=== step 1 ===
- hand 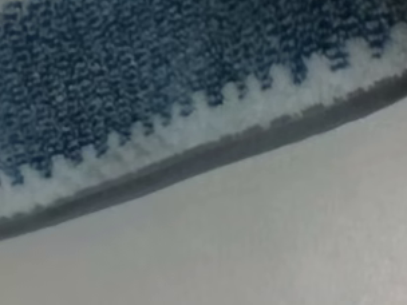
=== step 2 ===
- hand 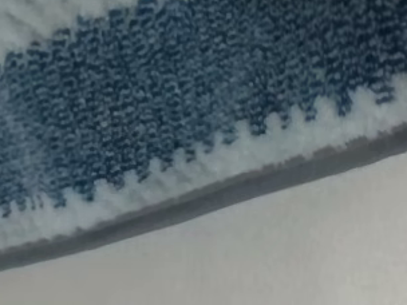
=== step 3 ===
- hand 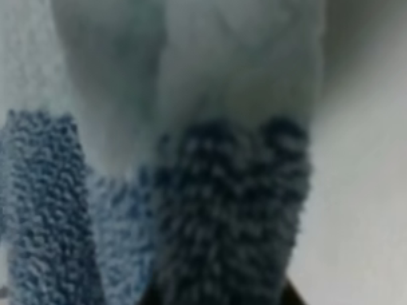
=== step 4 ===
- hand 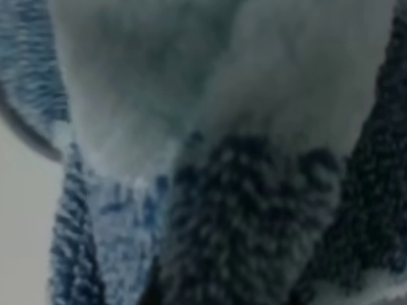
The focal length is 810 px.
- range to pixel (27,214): 25.9 centimeters
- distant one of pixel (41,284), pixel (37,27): Pixel (41,284)
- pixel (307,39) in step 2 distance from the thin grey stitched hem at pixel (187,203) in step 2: 5.7 centimeters
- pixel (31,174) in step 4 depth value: 25.3 centimeters
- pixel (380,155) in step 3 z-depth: 25.6 centimeters
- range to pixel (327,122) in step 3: 26.0 centimeters
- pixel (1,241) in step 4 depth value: 26.7 centimeters
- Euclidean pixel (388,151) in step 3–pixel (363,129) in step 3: 1.0 centimeters
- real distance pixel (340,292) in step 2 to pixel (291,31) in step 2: 7.6 centimeters
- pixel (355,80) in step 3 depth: 25.3 centimeters
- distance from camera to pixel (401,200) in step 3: 25.8 centimeters
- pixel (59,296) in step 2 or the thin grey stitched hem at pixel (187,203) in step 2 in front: The thin grey stitched hem at pixel (187,203) in step 2
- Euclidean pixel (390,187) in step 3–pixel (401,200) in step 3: 0.5 centimeters
